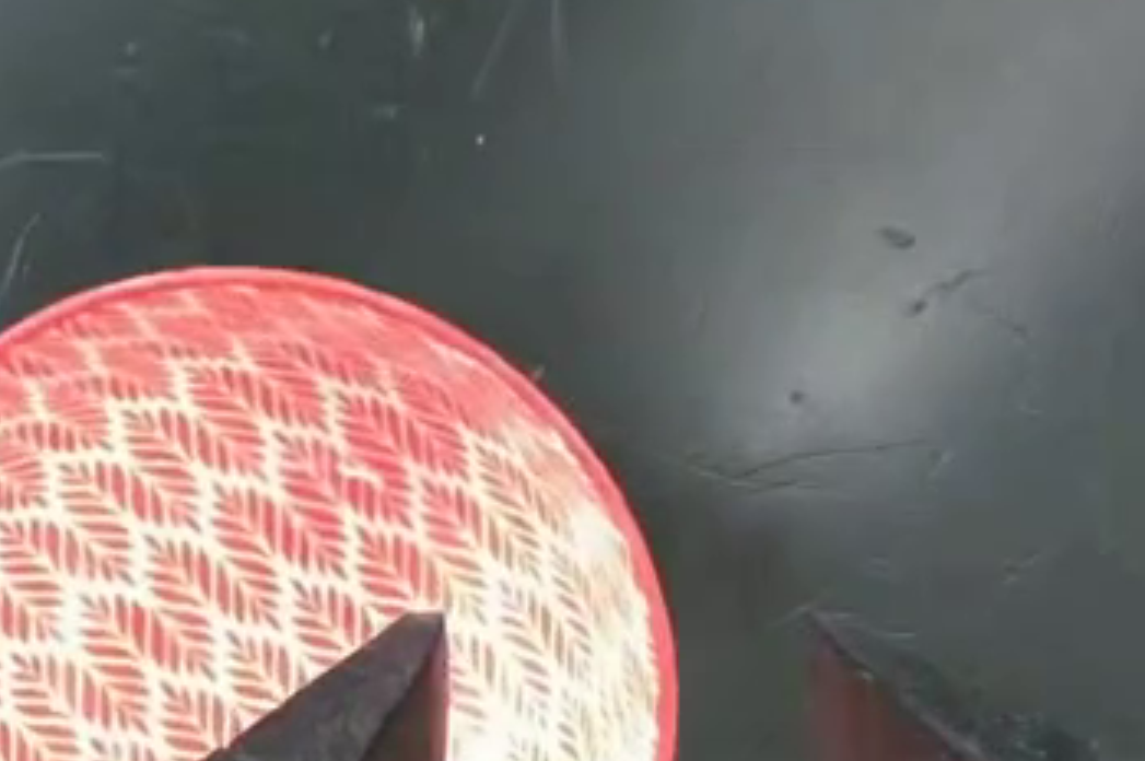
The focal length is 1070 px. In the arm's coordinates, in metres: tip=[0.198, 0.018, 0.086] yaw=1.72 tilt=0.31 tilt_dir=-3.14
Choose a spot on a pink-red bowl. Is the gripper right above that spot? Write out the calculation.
Pink-red bowl: pixel (244, 644)
Where the gripper would land: (564, 555)
Offset right in the image ≈ -0.058 m
Offset up in the image ≈ -0.014 m
Image right, in the arm's axes = (cos(yaw), sin(yaw)) = (cos(1.72), sin(1.72)) = (-0.149, 0.989)
Image up, in the arm's axes = (-sin(yaw), cos(yaw)) = (-0.989, -0.149)
Move = offset right × image right + offset up × image up = -0.058 × (-0.149, 0.989) + (-0.014) × (-0.989, -0.149) = (0.022, -0.055) m
Goal = tip + move = (0.198, 0.018) + (0.022, -0.055) = (0.220, -0.037) m
Length of the move = √(0.022² + (-0.055)²) = 0.059 m
Lined up (within 0.02 m)? 0.059 ≥ 0.02, so no
